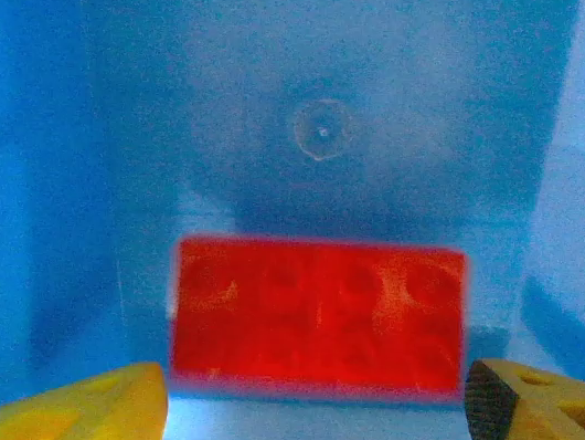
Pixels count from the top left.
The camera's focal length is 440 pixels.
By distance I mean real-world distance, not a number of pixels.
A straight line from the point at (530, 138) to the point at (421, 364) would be 6.9 cm long.
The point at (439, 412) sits 14.8 cm from the camera.
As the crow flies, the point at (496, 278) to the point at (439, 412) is 5.4 cm.
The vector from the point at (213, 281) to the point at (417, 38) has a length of 8.1 cm.
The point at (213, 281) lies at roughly 10.2 cm from the camera.
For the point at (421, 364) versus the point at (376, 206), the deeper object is the point at (376, 206).
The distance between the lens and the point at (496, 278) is 12.9 cm.
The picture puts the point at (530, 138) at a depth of 11.7 cm.
